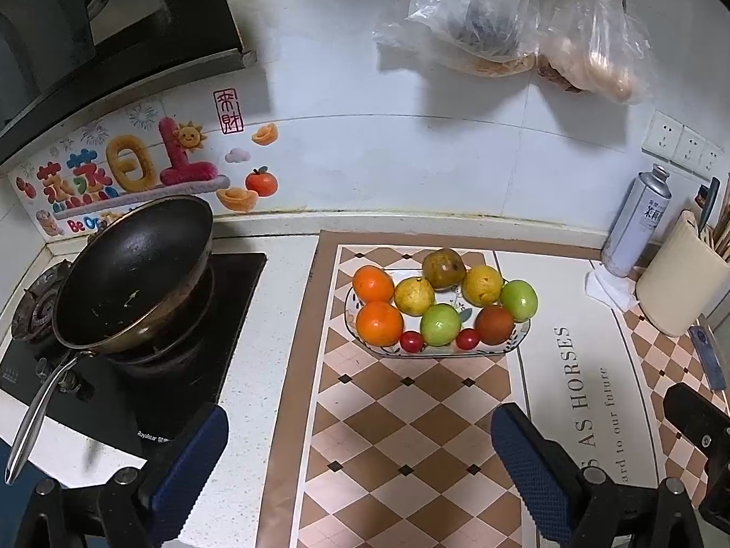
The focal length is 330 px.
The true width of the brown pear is 6.0 cm.
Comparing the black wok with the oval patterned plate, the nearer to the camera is the oval patterned plate.
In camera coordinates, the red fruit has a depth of 40.6 cm.
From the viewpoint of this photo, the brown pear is 44.4 cm away.
